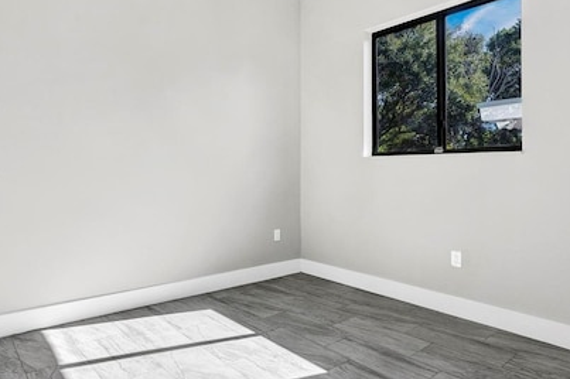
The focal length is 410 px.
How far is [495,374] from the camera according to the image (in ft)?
7.08

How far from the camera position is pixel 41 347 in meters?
2.32

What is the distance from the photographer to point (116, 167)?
2.90 m

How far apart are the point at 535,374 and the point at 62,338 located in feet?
8.68

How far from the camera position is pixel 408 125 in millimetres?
3414

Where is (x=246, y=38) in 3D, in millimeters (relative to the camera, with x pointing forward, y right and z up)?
(3711, -362, 1406)

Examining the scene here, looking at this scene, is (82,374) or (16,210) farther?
(16,210)

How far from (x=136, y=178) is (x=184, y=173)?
42 cm

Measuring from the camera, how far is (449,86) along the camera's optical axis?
123 inches

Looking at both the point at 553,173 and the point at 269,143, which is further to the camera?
the point at 269,143

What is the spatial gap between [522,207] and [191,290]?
2483 millimetres

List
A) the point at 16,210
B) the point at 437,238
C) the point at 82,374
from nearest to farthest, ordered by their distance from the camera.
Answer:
the point at 82,374, the point at 16,210, the point at 437,238

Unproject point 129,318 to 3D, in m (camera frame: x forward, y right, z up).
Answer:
(2.80, -1.09, -0.90)

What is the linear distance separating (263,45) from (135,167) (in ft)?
5.74

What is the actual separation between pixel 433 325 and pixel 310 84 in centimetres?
247

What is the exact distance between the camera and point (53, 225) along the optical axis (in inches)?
103

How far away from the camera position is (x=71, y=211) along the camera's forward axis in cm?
269

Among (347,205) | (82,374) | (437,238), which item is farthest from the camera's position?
(347,205)

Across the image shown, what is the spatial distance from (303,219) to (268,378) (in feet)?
7.39

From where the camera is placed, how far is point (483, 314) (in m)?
2.85

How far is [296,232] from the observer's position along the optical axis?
4185 millimetres

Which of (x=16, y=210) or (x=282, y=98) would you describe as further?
(x=282, y=98)

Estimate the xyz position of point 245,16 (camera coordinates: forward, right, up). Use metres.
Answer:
(3.70, -0.37, 1.61)
